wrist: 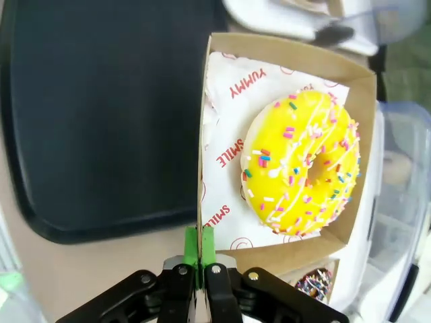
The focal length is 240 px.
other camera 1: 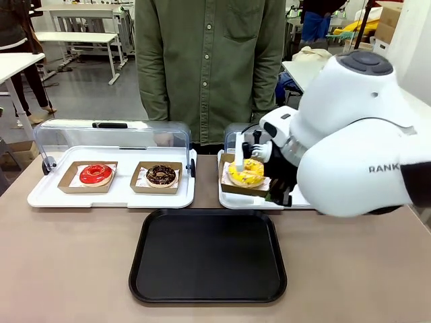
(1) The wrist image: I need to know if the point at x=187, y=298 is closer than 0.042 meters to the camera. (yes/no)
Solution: No
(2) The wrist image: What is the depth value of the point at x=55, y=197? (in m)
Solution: 0.229
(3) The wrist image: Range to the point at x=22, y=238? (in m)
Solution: 0.217
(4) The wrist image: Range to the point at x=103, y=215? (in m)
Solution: 0.252
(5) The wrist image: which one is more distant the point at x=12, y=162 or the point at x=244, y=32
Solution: point at x=244, y=32
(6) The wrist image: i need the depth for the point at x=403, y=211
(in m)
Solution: 0.329
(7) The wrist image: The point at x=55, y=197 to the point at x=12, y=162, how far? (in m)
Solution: 0.066
